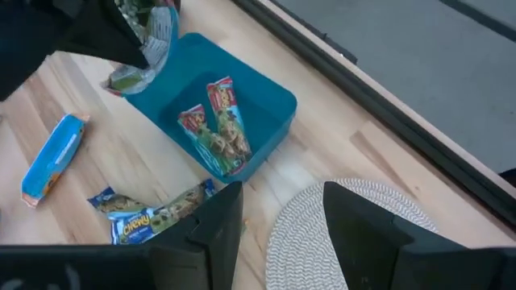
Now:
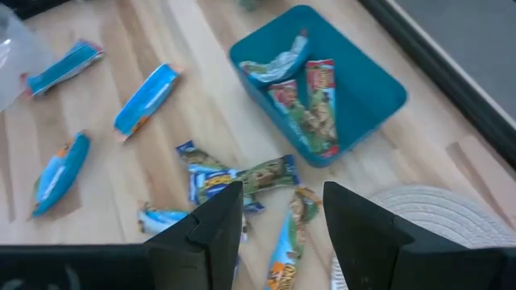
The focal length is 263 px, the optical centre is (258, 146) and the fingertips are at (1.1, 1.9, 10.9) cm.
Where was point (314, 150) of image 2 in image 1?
[225, 170]
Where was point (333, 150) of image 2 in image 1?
[243, 166]
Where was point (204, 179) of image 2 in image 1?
[124, 225]
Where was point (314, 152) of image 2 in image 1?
[225, 173]
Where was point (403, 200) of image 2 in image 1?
[320, 197]
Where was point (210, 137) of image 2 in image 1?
[129, 179]
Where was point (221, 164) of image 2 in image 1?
[142, 205]
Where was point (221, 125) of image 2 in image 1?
[138, 164]
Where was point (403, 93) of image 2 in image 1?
[293, 99]
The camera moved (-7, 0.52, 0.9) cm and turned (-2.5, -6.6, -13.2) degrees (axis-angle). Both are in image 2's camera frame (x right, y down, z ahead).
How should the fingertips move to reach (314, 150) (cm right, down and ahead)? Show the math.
Same point in image 1: (225, 170)
Lens distortion: small
Corrected for the turn = (225, 170) rotated by (2.5, 6.6, 13.2) degrees = (252, 154)
Disparity in x = 252 - 314 = -62 px
Pixels from centre = 252 - 258 = -6 px
Depth = (focal length * move right - pixels from centre * move ahead) / disparity = (263 * (-7) - (-6) * 0.9) / (-62) = (-1841 - (-5.4)) / (-62) = -1835.6 / (-62) = 29.6 cm
Right of the camera = (x - centre x) * depth / focal length = (314 - 258) * 29.6 / 263 = 6.3 cm
Down from the camera = (y - centre y) * depth / focal length = (150 - 146) * 29.6 / 263 = 0.5 cm
From the fingertips = (right, down, depth) - fingertips = (6.3, 0.5, 29.6) - (1.1, 1.9, 10.9) = (5.2, -1.4, 18.7) cm
Between the fingers? no
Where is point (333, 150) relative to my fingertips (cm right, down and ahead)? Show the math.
Same point in image 1: (243, 166)
Lens distortion: small
Corrected for the turn = (243, 166) rotated by (2.5, 6.6, 13.2) degrees = (270, 154)
Disparity in x = 270 - 333 = -63 px
Pixels from centre = 270 - 258 = 12 px
Depth = (focal length * move right - pixels from centre * move ahead) / disparity = (263 * (-7) - 12 * 0.9) / (-63) = (-1841 - 10.8) / (-63) = -1851.8 / (-63) = 29.4 cm
Right of the camera = (x - centre x) * depth / focal length = (333 - 258) * 29.4 / 263 = 8.4 cm
Down from the camera = (y - centre y) * depth / focal length = (150 - 146) * 29.4 / 263 = 0.4 cm
From the fingertips = (right, down, depth) - fingertips = (8.4, 0.4, 29.4) - (1.1, 1.9, 10.9) = (7.3, -1.5, 18.5) cm
Between the fingers? no
